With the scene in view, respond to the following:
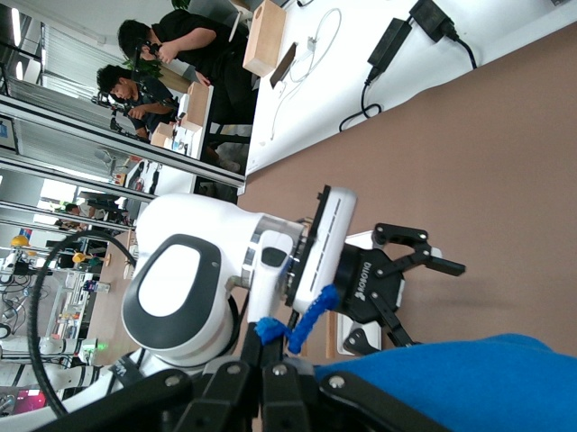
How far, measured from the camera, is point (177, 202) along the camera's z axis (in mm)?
356

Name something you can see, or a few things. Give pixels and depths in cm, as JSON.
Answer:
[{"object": "towel", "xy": [469, 382], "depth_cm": 13.0}]

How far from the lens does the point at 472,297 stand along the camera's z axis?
0.52m

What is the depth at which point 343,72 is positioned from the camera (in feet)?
3.08

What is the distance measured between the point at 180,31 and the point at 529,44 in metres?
2.12

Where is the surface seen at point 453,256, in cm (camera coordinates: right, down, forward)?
(26.4, 6.4, 56.2)

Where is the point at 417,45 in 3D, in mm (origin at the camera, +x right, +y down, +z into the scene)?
(270, -367, 737)

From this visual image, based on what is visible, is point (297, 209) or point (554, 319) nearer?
point (554, 319)

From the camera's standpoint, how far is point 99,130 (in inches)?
39.75

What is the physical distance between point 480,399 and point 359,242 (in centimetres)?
61.5

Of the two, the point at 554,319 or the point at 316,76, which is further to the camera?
the point at 316,76

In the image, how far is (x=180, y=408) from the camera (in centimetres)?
10.6

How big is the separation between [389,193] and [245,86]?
1.76 metres

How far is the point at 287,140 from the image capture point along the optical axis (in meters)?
1.10

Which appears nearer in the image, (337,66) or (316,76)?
(337,66)

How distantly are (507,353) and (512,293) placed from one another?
1.335 feet

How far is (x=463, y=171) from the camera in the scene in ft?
1.91

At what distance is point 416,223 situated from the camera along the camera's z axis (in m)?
0.64
